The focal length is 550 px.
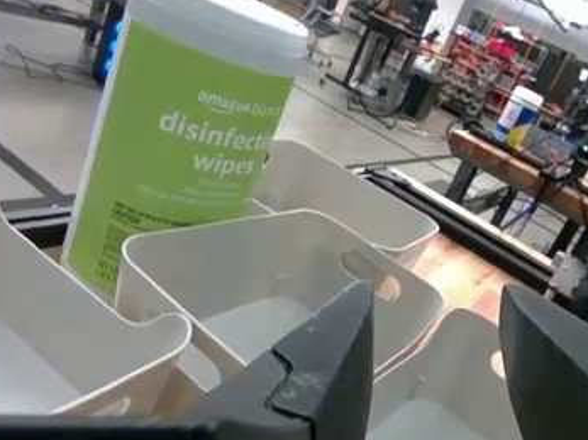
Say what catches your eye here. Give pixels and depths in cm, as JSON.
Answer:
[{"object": "canister", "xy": [194, 127], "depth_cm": 32.8}]

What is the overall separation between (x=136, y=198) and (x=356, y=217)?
0.282m

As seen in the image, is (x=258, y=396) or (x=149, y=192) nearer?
(x=258, y=396)

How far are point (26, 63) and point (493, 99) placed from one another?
358.1 cm

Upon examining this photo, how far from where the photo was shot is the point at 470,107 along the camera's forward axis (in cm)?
482.0

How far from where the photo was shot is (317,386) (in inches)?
2.60

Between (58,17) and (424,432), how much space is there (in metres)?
3.764

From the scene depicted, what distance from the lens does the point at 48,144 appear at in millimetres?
2610

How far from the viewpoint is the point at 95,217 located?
0.363 m

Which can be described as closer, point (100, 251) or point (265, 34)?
point (265, 34)

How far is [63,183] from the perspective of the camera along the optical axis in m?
2.346

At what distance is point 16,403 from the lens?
0.298m

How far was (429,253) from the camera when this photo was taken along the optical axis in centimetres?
69.6

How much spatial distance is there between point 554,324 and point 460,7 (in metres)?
5.250

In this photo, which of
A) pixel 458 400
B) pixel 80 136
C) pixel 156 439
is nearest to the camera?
pixel 156 439

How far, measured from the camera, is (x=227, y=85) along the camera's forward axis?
1.053 ft

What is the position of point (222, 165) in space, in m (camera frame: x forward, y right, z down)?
(0.347, -0.041, -0.033)

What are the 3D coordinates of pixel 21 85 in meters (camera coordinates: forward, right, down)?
(3.115, -1.383, -0.696)
